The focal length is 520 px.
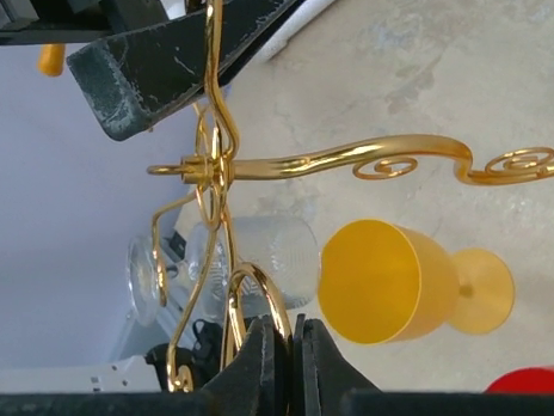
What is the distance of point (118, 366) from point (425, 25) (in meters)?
0.464

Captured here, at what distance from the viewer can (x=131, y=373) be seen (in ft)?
1.722

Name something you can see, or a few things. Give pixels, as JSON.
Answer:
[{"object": "rack", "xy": [404, 150]}]

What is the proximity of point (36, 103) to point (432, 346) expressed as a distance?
0.527m

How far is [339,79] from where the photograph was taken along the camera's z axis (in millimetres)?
594

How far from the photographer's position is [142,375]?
530mm

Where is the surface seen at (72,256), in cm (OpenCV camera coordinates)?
(-29.3, 7.0, 75.5)

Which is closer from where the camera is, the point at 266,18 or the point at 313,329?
the point at 313,329

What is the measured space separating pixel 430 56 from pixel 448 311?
0.274m

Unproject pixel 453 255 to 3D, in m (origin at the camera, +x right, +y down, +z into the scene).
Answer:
(0.161, 0.043, 0.465)

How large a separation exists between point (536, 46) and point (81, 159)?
0.553 m

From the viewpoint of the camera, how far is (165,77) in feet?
0.478

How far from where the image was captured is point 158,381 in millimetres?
536

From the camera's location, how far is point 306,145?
2.026 feet

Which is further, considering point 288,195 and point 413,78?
point 288,195

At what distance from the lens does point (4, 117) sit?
2.036 feet

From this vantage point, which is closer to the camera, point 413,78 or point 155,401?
point 155,401

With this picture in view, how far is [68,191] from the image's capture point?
708 millimetres
